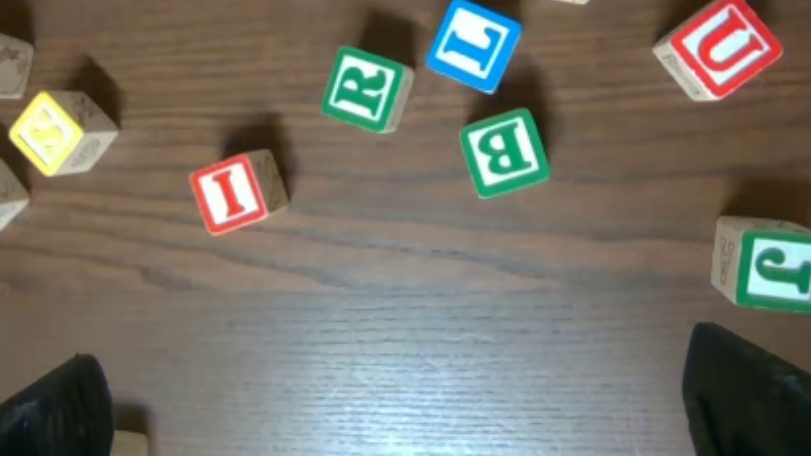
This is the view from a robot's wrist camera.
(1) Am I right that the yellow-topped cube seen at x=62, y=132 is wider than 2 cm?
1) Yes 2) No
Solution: 1
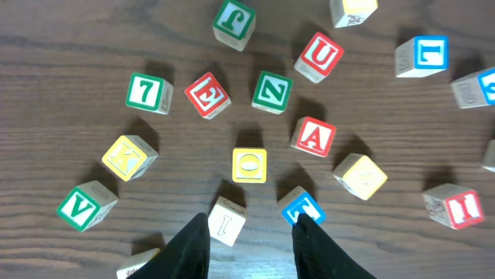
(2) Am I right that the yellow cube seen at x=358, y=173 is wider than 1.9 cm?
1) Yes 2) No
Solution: 1
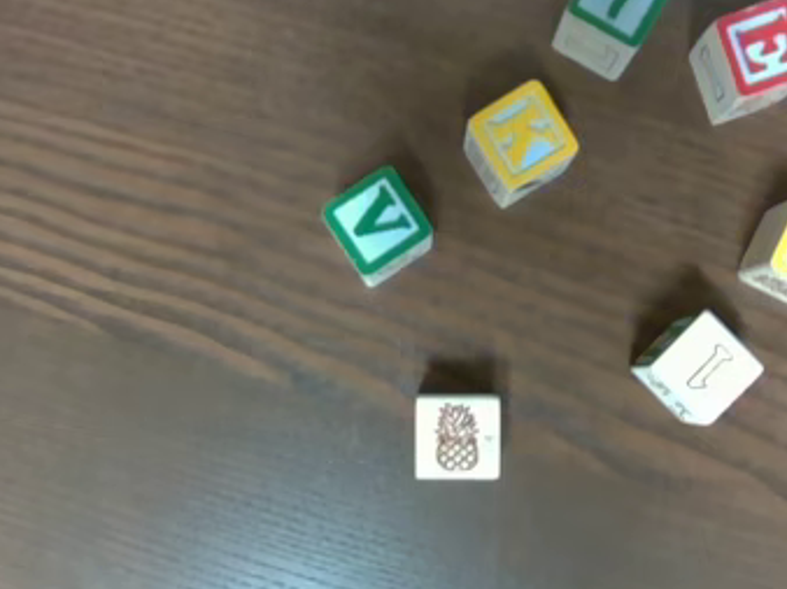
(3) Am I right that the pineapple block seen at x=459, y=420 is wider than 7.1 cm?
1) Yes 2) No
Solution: 2
